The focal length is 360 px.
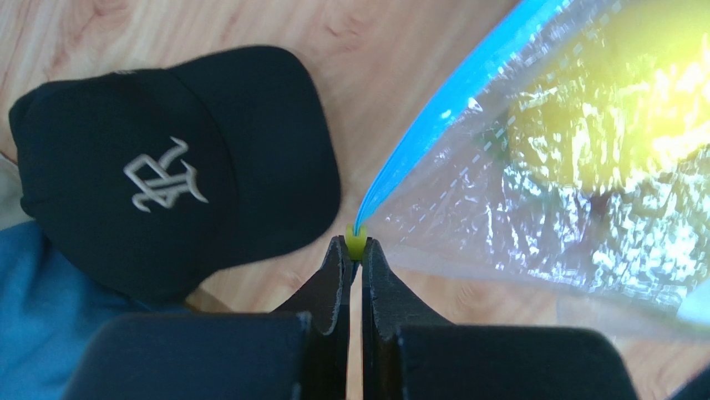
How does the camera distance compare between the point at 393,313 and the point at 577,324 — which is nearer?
the point at 393,313

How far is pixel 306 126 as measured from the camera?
0.249 meters

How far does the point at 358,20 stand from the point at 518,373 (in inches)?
10.81

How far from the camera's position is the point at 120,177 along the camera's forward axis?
0.219 meters

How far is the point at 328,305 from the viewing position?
0.266 feet

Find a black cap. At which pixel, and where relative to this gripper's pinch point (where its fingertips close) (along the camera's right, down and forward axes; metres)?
[166,166], offset (-0.123, -0.042, 0.080)

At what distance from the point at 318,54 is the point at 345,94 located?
0.118 feet

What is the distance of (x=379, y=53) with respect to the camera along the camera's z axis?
0.263m

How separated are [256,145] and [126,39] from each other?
6.19 inches

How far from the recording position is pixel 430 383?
30mm

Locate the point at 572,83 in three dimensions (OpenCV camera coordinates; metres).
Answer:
(0.135, -0.076, 0.226)

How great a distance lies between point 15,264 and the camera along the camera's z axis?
252 millimetres

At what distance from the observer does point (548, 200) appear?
0.252 metres

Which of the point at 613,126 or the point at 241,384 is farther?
the point at 613,126

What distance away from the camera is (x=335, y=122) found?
279 mm

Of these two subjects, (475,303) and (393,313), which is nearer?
(393,313)

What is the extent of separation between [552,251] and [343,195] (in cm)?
16.3

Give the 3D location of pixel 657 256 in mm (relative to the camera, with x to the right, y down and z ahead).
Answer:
(210, 37, 251)
